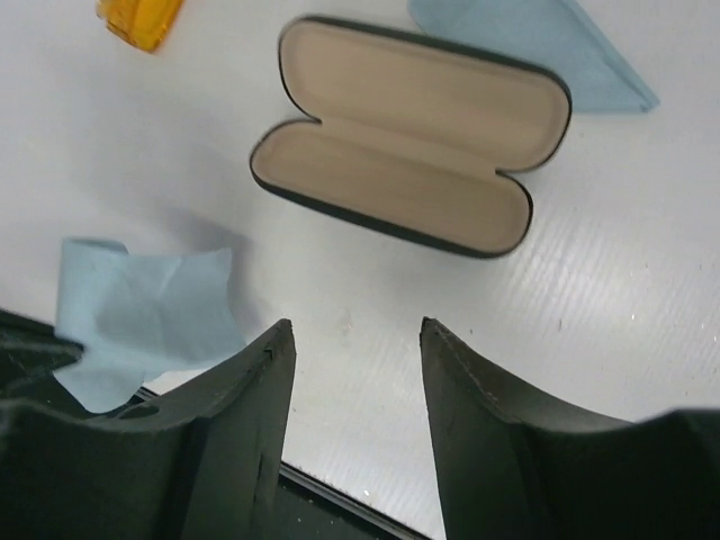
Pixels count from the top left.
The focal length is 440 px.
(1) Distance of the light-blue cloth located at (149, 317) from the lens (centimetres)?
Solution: 22.1 centimetres
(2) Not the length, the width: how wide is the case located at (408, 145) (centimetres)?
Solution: 14.5 centimetres
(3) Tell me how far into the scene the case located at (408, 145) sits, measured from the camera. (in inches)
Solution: 10.5 inches
